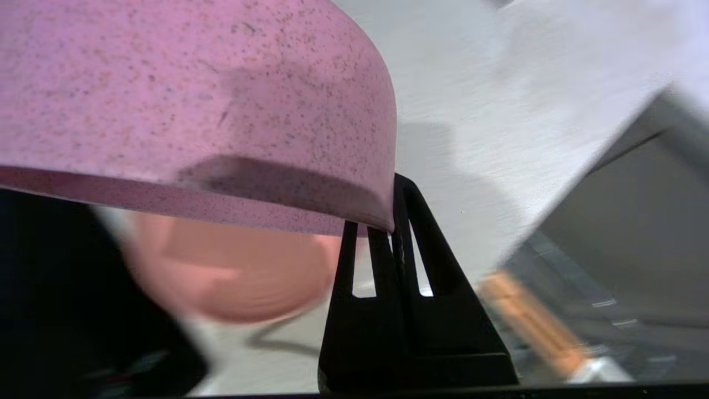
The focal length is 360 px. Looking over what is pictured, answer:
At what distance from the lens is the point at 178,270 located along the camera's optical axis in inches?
12.57

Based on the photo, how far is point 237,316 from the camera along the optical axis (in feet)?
1.019

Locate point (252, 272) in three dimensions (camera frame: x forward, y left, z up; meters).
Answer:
(0.324, 0.092, -0.063)

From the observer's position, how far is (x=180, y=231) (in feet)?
1.067

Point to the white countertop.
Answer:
(498, 138)

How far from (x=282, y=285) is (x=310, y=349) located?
0.060m

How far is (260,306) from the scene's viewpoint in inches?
12.42

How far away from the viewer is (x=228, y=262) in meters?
0.324

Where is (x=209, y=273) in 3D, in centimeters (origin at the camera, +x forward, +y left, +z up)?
(32.1, 13.0, -6.3)

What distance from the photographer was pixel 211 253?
32.4 cm

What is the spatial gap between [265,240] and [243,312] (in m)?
0.066

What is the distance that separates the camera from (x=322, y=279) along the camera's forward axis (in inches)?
12.69

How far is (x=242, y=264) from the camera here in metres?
0.325
